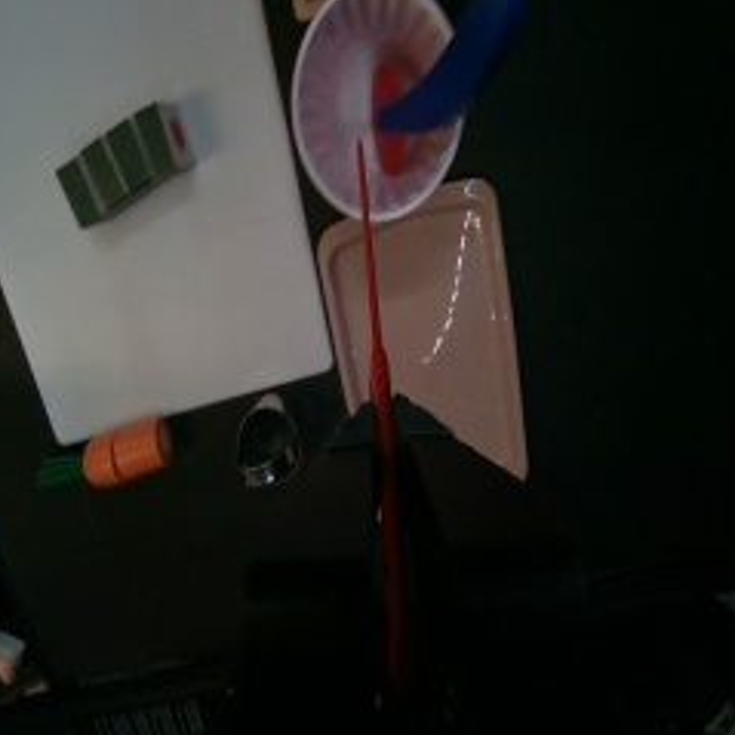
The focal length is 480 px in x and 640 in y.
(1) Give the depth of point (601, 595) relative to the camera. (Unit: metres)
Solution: 0.468 metres.
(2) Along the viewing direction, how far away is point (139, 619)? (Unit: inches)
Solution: 18.9 inches.
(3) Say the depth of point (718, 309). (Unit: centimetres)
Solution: 39.9 centimetres.
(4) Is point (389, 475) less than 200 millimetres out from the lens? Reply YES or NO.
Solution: YES.
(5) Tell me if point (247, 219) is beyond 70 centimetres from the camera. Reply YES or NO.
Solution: NO.
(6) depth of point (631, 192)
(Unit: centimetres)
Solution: 37.6 centimetres.
